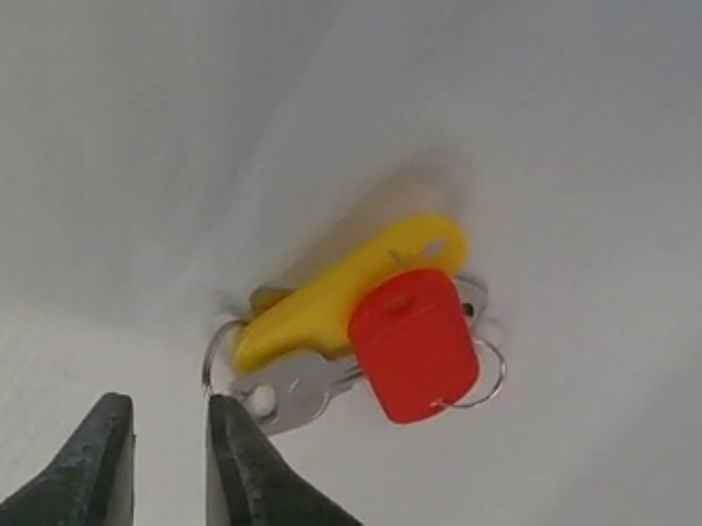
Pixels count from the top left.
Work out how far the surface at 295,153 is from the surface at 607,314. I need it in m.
0.095 m.
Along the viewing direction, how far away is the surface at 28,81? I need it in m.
0.129 m.
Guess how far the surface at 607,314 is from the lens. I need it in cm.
21.9 cm.
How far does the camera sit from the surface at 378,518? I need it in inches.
8.8 in.
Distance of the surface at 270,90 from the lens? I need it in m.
0.150 m.
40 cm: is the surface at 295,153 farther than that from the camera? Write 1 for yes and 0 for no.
0
